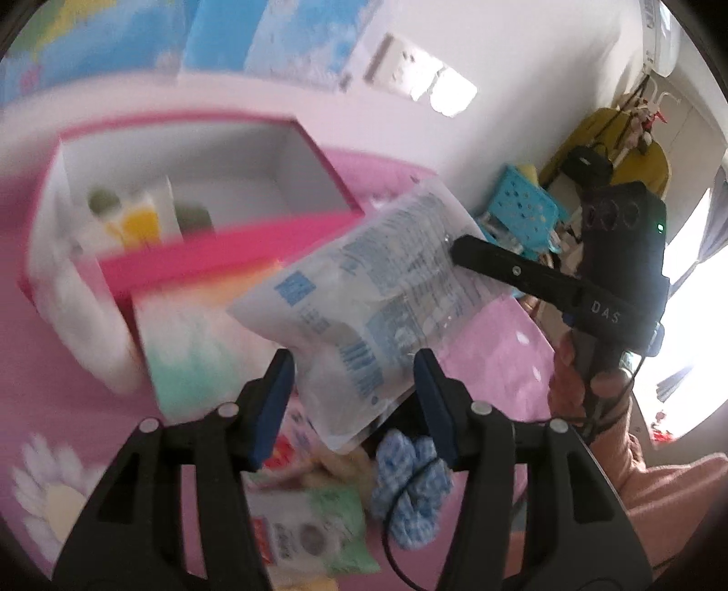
Please report the distance between the lens and the point at (x=398, y=110). Answer in mm. No need to be exact. Return JSON. Answer: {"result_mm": 394}
How much further away from here is the point at (x=171, y=304) than the point at (x=443, y=389)? Answer in mm. No need to be exact. Return JSON. Answer: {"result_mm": 70}
distance camera the point at (x=377, y=223)
Answer in mm. No need to be exact. Return JSON. Answer: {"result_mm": 136}
Compute the depth of the point at (x=126, y=242) in camera coordinates. Answer in mm. No need to be exact. Return JSON. Answer: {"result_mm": 160}
